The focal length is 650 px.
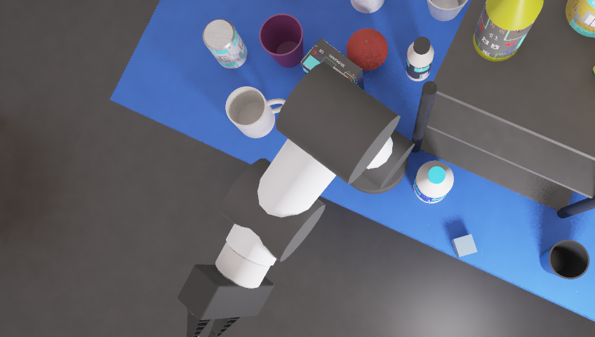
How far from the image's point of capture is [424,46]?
118.1cm

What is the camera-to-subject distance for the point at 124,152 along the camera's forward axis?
2.11m

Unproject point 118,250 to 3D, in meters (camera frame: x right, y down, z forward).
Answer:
(-0.566, 0.259, 2.057)

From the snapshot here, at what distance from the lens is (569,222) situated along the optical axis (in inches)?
48.76

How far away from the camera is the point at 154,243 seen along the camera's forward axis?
6.712 feet

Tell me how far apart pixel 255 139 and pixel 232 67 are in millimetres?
161

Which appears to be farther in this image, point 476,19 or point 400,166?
point 400,166

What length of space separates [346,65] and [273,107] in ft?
0.78

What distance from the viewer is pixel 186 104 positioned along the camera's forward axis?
1378 millimetres

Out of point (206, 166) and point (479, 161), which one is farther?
point (206, 166)

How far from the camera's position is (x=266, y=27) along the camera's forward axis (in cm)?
127.8

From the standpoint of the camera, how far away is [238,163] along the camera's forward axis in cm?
205.3

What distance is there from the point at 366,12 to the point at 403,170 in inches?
13.70

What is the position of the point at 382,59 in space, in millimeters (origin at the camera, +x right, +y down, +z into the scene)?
(169, -216, 1287)

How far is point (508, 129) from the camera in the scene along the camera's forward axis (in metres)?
1.07

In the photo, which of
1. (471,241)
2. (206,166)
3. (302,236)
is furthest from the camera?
(206,166)

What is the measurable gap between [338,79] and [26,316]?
5.543ft
